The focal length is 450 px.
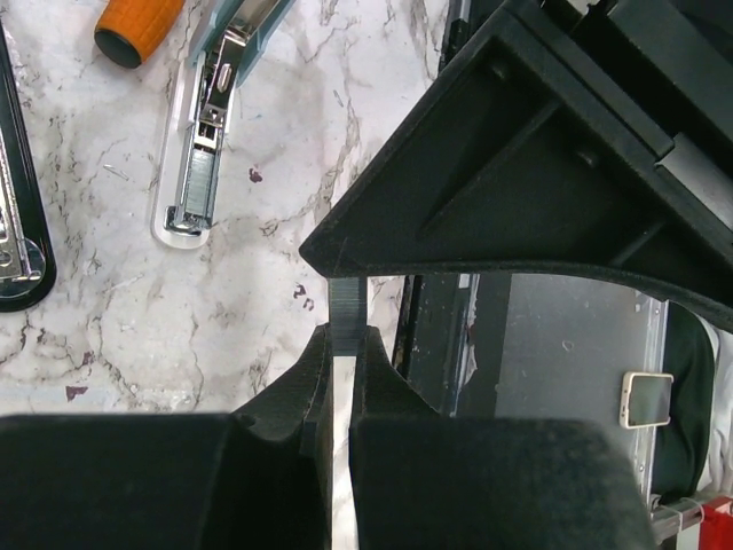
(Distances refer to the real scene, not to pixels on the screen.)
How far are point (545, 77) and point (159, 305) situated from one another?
0.22 meters

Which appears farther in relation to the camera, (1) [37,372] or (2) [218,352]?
(2) [218,352]

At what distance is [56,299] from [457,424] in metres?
0.24

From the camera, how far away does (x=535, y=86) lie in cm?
10.4

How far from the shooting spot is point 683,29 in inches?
3.66

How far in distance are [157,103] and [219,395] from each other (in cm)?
16.9

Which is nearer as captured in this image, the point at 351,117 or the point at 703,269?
the point at 703,269

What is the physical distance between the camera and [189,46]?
0.757 feet

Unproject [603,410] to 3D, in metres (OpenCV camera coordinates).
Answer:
(0.314, 0.176, 0.601)

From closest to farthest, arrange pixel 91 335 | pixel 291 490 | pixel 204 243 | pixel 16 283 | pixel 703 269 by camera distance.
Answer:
pixel 291 490, pixel 703 269, pixel 16 283, pixel 91 335, pixel 204 243

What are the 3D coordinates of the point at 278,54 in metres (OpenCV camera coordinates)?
(-0.059, -0.145, 0.287)

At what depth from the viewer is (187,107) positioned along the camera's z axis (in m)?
0.23

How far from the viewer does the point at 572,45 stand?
3.80 inches

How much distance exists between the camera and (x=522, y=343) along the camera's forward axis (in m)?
0.47

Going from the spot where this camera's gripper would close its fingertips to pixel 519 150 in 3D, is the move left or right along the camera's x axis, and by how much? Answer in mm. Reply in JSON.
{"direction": "right", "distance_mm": 45}

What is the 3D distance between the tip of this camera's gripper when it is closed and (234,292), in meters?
0.14

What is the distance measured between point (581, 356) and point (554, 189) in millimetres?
503

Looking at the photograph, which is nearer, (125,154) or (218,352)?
(125,154)

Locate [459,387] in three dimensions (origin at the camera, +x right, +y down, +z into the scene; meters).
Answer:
(0.081, 0.097, 0.405)

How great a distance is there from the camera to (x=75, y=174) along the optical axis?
0.22 meters

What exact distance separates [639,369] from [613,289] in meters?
0.16

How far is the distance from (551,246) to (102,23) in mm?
222

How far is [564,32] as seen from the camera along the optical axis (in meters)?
0.10

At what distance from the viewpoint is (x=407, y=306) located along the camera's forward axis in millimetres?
367

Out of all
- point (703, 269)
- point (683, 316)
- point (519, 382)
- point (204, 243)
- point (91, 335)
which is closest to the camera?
point (703, 269)

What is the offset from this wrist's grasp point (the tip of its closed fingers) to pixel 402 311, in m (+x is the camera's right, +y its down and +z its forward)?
(0.033, 0.006, 0.215)

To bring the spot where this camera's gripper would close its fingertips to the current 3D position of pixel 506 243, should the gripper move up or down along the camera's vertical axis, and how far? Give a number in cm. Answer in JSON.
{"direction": "up", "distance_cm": 2.9}
